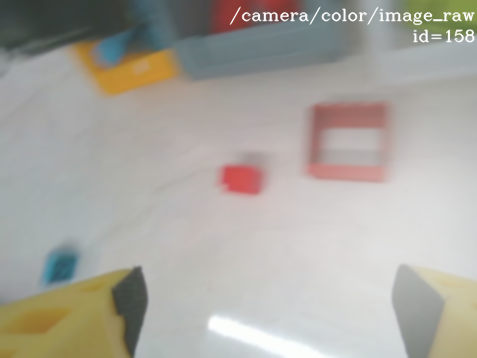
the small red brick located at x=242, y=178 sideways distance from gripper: Left: 21 mm
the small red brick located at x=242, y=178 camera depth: 284 mm
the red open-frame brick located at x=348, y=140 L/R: Right
